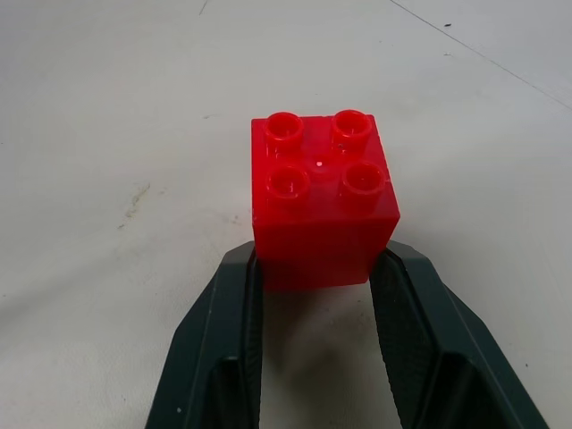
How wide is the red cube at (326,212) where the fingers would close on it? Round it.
Just about 3 cm.
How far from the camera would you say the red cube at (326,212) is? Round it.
It's about 7 cm away.
